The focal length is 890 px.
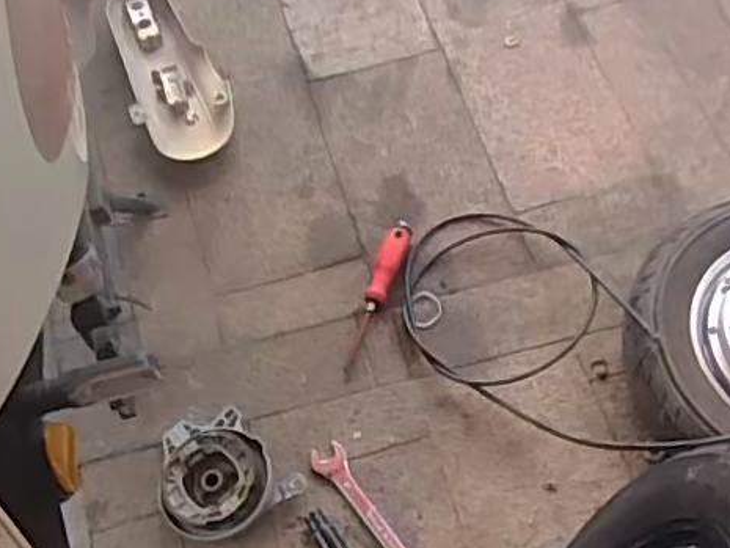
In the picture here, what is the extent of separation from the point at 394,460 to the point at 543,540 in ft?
0.60

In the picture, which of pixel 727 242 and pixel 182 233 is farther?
pixel 182 233

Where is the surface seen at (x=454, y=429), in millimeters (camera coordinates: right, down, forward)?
(101, 177, 987)

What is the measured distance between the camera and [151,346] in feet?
3.43

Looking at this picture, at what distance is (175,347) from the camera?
104.4 cm

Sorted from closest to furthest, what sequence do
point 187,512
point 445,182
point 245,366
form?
point 187,512 < point 245,366 < point 445,182

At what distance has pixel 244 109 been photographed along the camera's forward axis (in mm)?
1204

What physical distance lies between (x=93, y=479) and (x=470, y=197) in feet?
1.87

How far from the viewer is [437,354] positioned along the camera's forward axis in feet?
3.37

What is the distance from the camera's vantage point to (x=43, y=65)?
71.6 cm

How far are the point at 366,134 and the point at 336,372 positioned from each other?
0.34 metres

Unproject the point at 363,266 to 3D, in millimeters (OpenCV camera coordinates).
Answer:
(-2, -7, 1095)

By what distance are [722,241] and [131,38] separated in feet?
2.67

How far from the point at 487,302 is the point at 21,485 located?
63.9 centimetres

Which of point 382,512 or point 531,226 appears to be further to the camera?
point 531,226

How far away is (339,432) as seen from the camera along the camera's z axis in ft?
3.25

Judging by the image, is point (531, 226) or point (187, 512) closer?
point (187, 512)

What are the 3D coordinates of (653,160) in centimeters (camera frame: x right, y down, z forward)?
(37.1, -14.2, 115.8)

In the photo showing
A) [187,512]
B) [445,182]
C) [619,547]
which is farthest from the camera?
[445,182]

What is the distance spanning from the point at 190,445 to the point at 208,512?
80mm

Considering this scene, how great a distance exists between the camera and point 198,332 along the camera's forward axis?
3.465ft

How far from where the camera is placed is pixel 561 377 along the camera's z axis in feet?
3.29

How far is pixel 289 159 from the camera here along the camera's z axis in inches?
46.33
